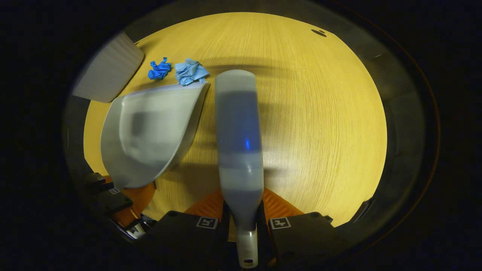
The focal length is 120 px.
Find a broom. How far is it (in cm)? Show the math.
Position in the image: (239, 139)
Opposite edges: (218, 170), (263, 167)
Size in pixels = sqrt((263 - 218)^2 + (170 - 167)^2) = 45 px
Actual size ≈ 3.4 cm
Distance from the camera = focal length * actual size / size in pixels = 120 * 3.4 / 45 = 9.1 cm
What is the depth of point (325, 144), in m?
0.15
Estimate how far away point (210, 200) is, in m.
0.10
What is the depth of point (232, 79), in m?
0.08
